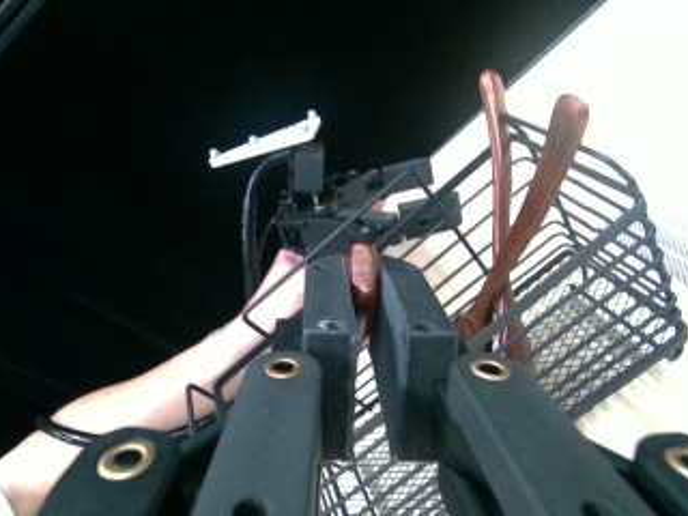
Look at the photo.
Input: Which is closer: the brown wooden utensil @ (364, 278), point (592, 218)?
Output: the brown wooden utensil @ (364, 278)
